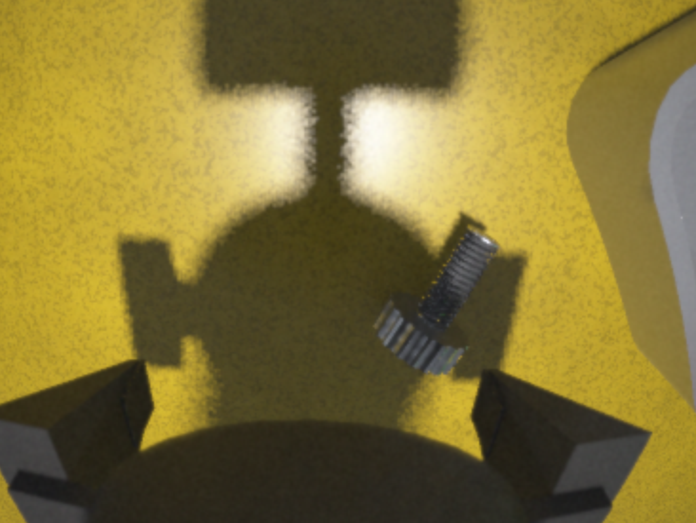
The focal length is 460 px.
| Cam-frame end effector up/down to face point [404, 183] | up |
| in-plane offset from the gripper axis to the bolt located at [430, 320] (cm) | 3.4 to the right and 0.7 up |
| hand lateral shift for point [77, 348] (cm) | 9.4 to the left |
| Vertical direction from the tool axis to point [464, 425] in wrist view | down |
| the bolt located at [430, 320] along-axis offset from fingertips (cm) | 2.5 |
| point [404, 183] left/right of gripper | right |
